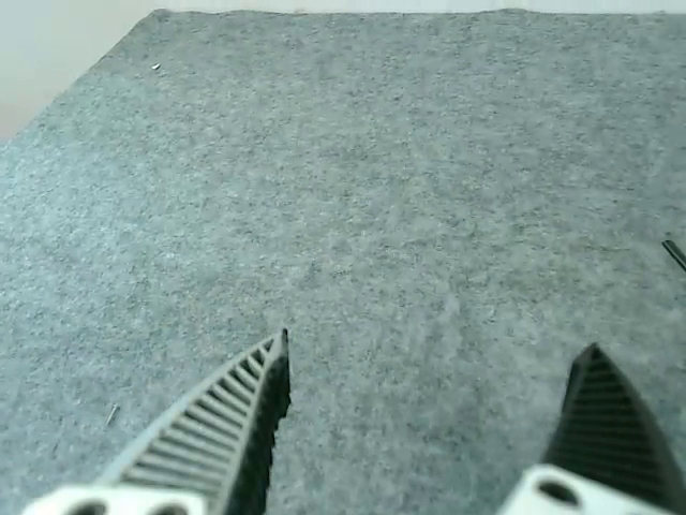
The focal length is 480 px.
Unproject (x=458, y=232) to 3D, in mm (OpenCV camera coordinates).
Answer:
(65, -14, 266)

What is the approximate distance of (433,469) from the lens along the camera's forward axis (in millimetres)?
195

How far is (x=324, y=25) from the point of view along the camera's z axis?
1.441ft

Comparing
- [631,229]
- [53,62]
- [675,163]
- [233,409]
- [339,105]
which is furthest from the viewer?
[53,62]

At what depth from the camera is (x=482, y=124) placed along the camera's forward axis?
1.038 feet

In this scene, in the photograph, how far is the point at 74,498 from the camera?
69 mm

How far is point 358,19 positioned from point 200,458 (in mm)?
431

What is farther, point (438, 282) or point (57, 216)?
point (57, 216)

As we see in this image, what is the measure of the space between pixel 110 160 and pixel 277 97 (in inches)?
5.30

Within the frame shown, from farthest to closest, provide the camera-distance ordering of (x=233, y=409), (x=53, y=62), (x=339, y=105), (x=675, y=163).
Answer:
1. (x=53, y=62)
2. (x=339, y=105)
3. (x=675, y=163)
4. (x=233, y=409)

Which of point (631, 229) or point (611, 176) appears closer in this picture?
point (631, 229)

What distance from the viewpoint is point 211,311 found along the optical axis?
0.262 m

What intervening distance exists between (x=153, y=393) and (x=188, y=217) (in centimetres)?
11.8

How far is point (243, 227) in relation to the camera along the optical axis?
297mm

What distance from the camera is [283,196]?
1.011 feet

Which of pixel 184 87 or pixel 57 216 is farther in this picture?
pixel 184 87

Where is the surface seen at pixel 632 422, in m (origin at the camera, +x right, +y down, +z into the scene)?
(0.053, 0.030, 0.088)

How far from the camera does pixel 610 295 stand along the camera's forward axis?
0.745 feet

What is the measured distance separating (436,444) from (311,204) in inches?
6.28

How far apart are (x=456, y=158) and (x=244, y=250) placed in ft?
0.465

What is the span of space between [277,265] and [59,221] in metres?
0.169

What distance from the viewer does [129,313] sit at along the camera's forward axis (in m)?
0.271

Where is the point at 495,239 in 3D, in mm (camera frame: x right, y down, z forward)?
(83, -10, 258)
